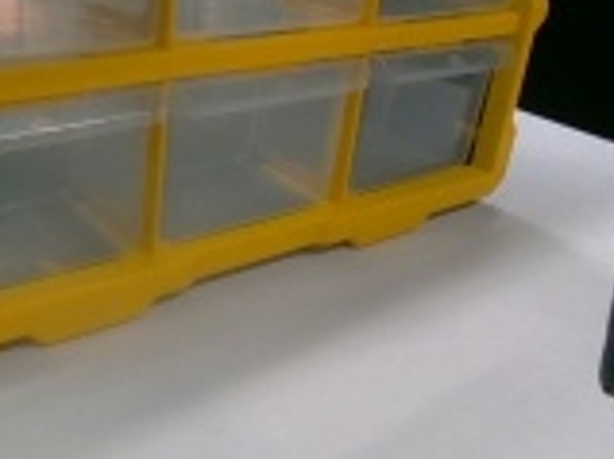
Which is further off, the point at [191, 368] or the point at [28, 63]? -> the point at [191, 368]
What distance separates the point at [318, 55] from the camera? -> 0.40m
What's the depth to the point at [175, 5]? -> 0.33m
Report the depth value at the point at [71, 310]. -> 0.34m
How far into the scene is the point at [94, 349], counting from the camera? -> 0.35m
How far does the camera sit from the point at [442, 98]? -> 0.50m
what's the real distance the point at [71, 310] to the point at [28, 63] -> 0.11m
